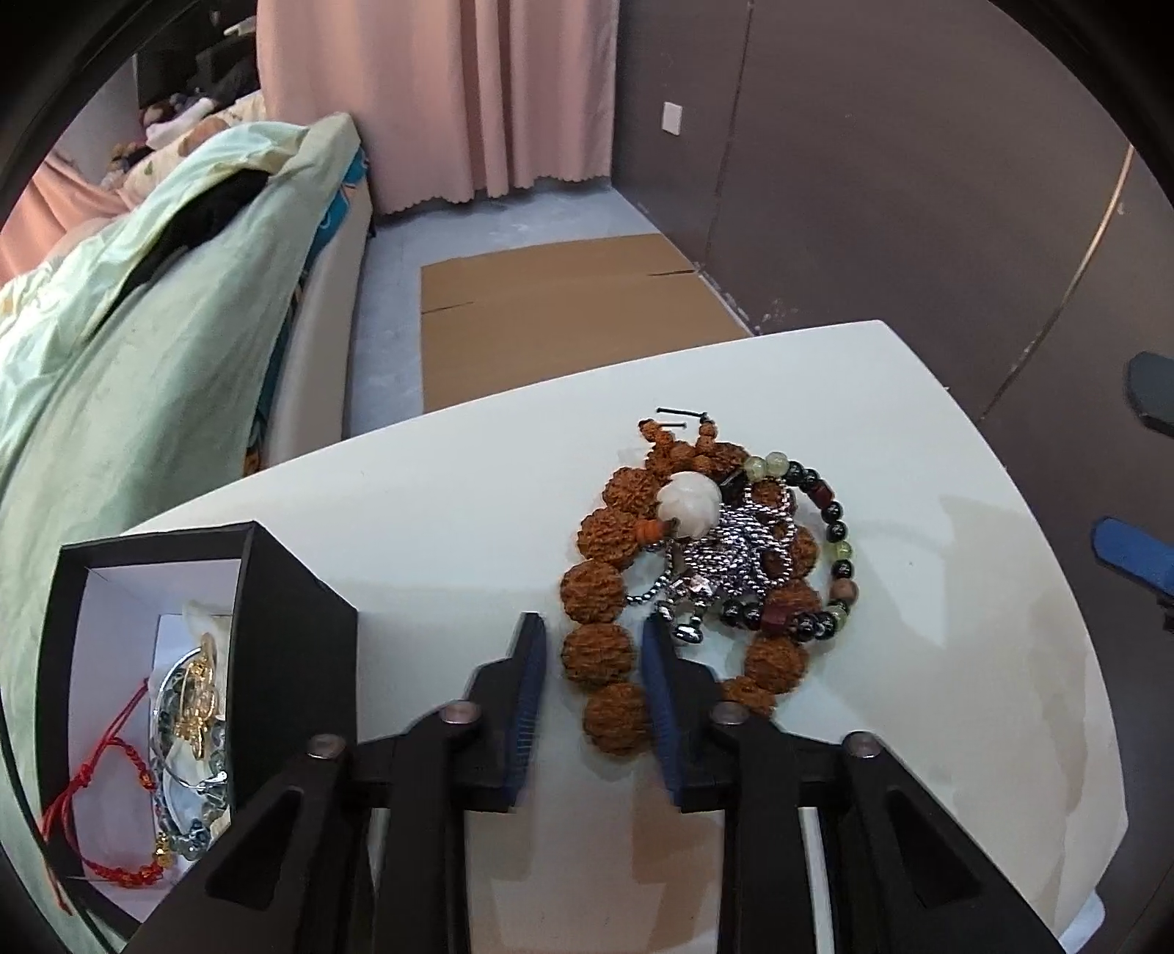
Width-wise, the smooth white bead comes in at 0.018 m.
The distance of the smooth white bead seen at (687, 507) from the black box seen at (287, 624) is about 0.106 m.
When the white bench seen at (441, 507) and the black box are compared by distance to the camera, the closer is the black box.
